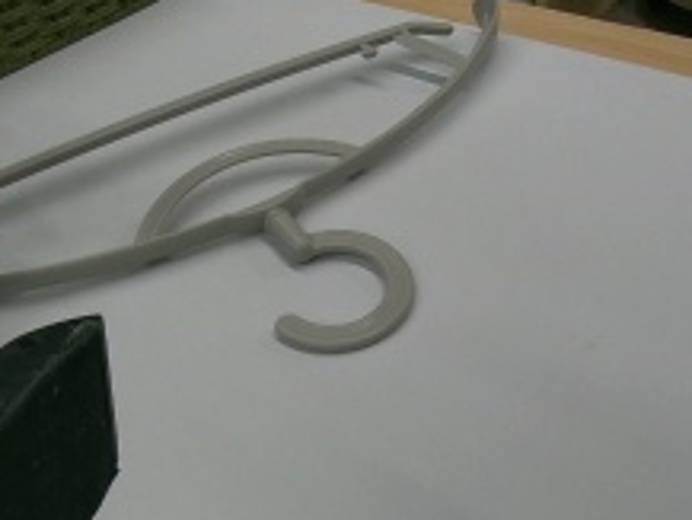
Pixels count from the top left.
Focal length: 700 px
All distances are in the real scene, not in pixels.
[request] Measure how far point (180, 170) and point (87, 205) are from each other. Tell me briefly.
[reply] The straight-line distance between point (180, 170) and point (87, 205) is 5.0 cm.
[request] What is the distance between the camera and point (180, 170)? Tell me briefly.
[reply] Point (180, 170) sits 36.3 cm from the camera.
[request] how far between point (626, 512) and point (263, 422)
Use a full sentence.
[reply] Point (263, 422) lies at a distance from point (626, 512) of about 12.2 cm.
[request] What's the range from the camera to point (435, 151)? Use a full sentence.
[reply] In this image, the depth of point (435, 151) is roughly 35.9 cm.
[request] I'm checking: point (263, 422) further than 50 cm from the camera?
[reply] nope
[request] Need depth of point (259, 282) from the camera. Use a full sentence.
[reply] Seen from the camera, point (259, 282) lies at a depth of 29.5 cm.
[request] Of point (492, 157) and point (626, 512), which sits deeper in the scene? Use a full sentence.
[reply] Between point (492, 157) and point (626, 512), the greater distance from the camera belongs to point (492, 157).
